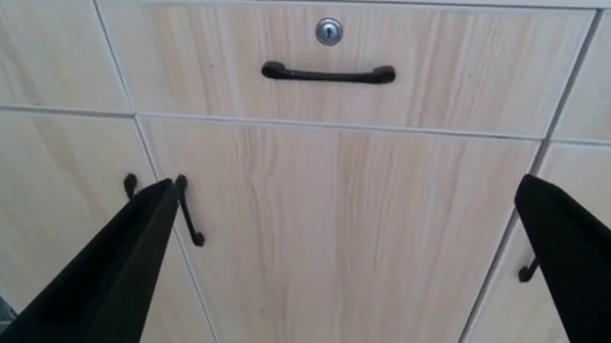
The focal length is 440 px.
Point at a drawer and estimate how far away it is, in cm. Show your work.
Location: (481, 62)
Edges: (116, 59), (568, 74)
Span in the image = √((568 - 116)² + (74 - 59)²) = 452 px
Physical span ≈ 37.7 cm
Distance from the camera = focal length · physical span / span in the image = 440 · 37.7 / 452 = 36.7 cm
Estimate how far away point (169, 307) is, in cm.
73.9
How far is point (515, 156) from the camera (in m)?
0.417
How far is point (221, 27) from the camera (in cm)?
34.7
